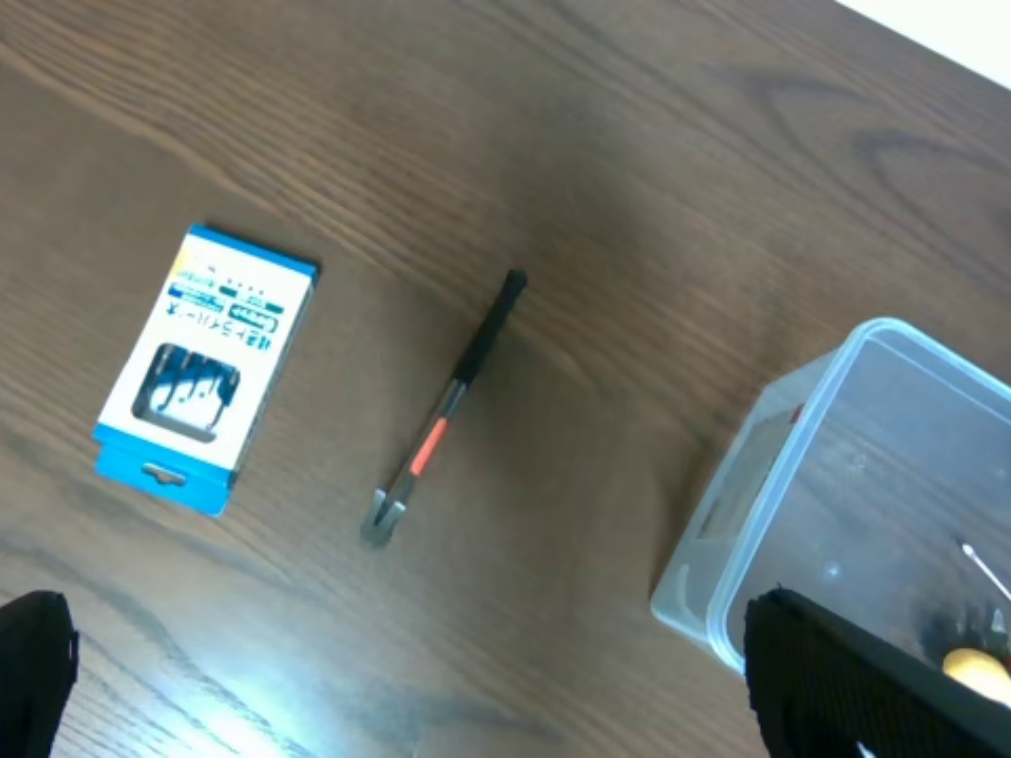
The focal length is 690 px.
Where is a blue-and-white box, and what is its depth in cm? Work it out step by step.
Location: (180, 420)
Edges: (149, 491), (251, 244)
Size in the image = sqrt((251 - 149)^2 + (491 - 244)^2) = 267 px
Physical size ≈ 15.0 cm
Depth = focal length * physical size / size in the image = 690 * 15.0 / 267 = 38.8 cm
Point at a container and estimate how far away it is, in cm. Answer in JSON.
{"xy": [896, 460], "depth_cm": 41.5}
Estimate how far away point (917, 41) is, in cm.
48.9
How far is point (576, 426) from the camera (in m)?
0.41
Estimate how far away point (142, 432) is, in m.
0.37
